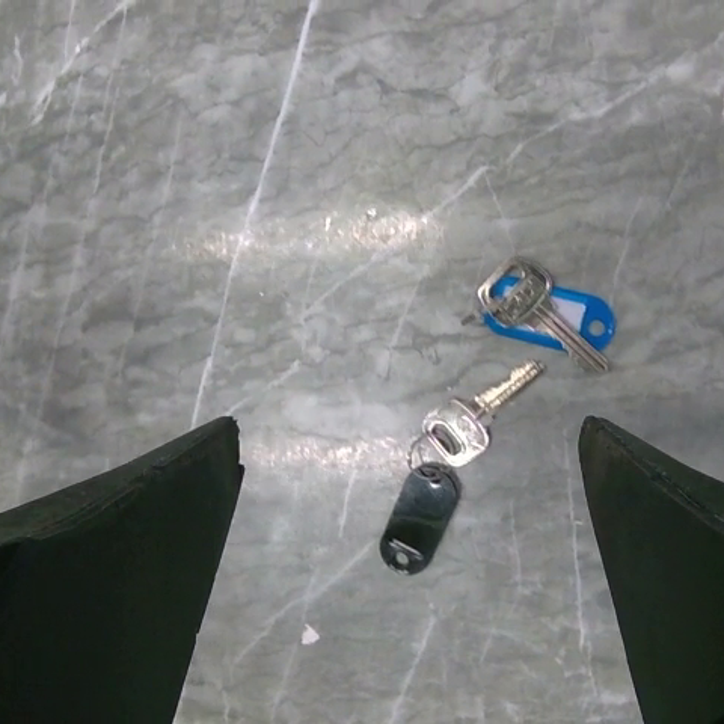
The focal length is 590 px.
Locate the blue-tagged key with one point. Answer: x=546, y=312
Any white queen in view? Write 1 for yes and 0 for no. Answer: 0
